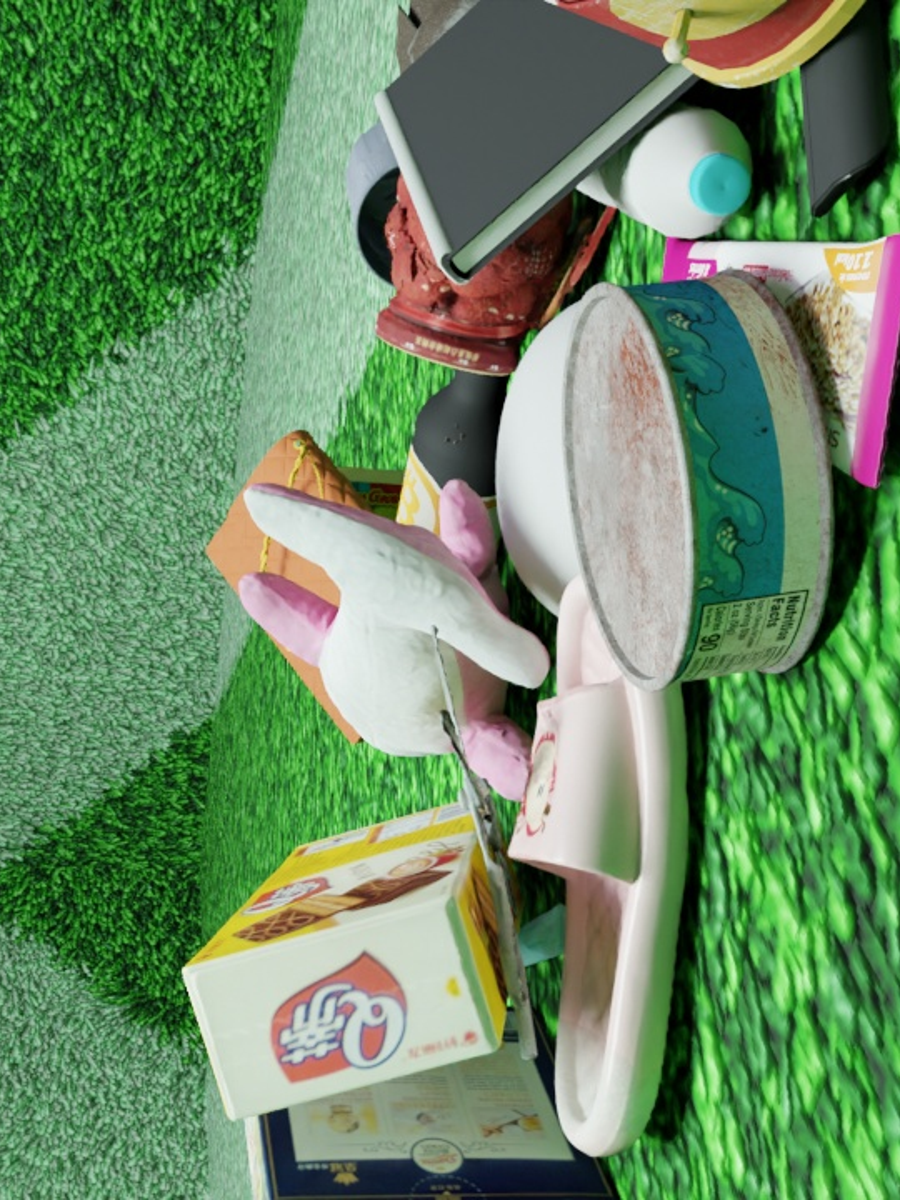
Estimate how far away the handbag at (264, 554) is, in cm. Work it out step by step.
Edges: (210, 540), (361, 738)
Physical span parallel to the image plane ≈ 15.7 cm
Span in the image = sqrt((361 - 210)^2 + (738 - 540)^2) = 249 px
Focal length ≈ 1530 px
Depth = focal length * physical span / span in the image = 1530 * 15.7 / 249 = 96.5 cm
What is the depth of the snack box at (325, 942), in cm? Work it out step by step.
Edges: (187, 993), (497, 911)
Physical span parallel to the image plane ≈ 14.0 cm
Span in the image = sqrt((497 - 187)^2 + (993 - 911)^2) = 321 px
Depth = focal length * physical span / span in the image = 1530 * 14.0 / 321 = 66.7 cm
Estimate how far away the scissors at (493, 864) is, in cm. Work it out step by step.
Edges: (438, 639), (537, 1056)
Physical span parallel to the image plane ≈ 17.1 cm
Span in the image = sqrt((537 - 438)^2 + (1056 - 639)^2) = 429 px
Depth = focal length * physical span / span in the image = 1530 * 17.1 / 429 = 61.0 cm
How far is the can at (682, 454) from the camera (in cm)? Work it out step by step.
Edges: (674, 280), (724, 675)
Physical span parallel to the image plane ≈ 12.7 cm
Span in the image = sqrt((724 - 674)^2 + (675 - 280)^2) = 398 px
Depth = focal length * physical span / span in the image = 1530 * 12.7 / 398 = 48.8 cm
